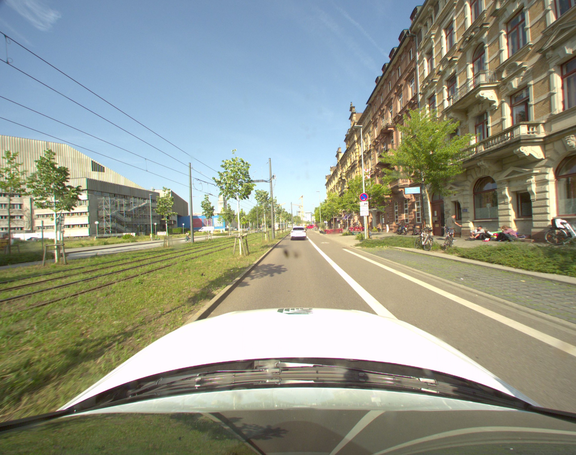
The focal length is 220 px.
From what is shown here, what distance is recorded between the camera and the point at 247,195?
1153cm

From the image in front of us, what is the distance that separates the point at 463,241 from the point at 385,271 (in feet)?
29.2

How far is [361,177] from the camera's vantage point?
73.1 ft

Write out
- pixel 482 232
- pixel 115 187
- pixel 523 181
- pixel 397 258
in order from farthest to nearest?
1. pixel 115 187
2. pixel 482 232
3. pixel 523 181
4. pixel 397 258

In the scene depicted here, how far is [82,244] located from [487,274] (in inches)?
1630

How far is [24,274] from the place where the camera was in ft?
29.8

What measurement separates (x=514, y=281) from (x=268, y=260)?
7.74 meters

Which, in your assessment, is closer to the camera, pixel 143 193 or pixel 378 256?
pixel 378 256

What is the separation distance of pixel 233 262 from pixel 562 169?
15495mm

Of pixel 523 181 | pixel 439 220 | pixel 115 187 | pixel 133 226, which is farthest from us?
pixel 133 226

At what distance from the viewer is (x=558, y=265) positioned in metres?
5.47

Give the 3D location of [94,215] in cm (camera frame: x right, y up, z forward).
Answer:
(-5126, 263, 5580)

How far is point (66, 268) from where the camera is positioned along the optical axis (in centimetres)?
1004

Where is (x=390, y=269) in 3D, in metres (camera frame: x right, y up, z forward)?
(3.37, -1.47, 7.35)

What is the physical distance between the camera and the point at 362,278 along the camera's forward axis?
627cm

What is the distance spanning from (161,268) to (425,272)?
31.9 ft

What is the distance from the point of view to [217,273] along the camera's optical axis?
22.4ft

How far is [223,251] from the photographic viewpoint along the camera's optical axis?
14531 millimetres

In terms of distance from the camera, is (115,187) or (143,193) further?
(143,193)

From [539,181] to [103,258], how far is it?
78.5ft

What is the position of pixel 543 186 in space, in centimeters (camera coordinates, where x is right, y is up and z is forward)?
(1180, 183, 1011)

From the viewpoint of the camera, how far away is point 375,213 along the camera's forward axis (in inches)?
1323

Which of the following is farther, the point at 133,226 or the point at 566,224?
the point at 133,226
